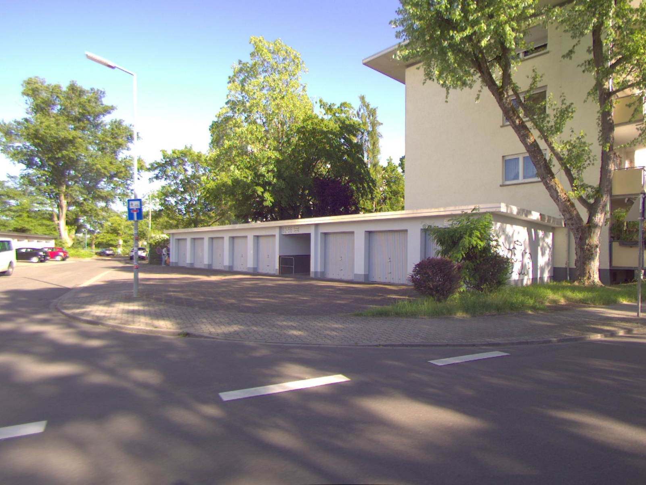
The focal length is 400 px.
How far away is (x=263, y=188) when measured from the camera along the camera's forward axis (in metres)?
29.6

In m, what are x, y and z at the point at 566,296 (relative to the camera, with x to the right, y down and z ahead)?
(7.60, 1.63, 11.86)

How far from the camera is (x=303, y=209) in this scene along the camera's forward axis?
31749 mm

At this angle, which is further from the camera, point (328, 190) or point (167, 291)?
point (328, 190)

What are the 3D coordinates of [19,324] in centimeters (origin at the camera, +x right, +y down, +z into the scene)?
(-562, 147, 781)

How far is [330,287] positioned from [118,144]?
58.7 meters

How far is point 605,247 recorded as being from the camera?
1543 centimetres

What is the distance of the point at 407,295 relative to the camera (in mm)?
10024

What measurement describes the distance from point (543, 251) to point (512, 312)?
8631 millimetres

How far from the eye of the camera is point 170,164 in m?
57.4

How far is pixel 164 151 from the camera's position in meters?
53.3

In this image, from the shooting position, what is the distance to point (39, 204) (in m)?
56.7

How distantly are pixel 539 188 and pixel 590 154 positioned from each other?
11.9ft

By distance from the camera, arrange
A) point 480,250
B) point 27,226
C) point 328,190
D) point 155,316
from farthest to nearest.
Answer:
1. point 27,226
2. point 328,190
3. point 480,250
4. point 155,316

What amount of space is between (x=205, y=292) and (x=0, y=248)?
51.6ft

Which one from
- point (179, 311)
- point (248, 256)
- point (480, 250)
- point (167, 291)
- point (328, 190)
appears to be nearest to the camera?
point (179, 311)

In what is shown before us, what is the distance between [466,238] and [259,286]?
7703mm

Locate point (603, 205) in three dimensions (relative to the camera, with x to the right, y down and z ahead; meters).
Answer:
(11.38, -1.42, 15.35)

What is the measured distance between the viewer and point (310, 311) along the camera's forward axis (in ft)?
29.6

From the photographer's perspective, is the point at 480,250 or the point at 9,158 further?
the point at 9,158

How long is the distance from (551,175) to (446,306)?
8.23 metres

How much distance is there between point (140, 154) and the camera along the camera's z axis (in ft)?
214
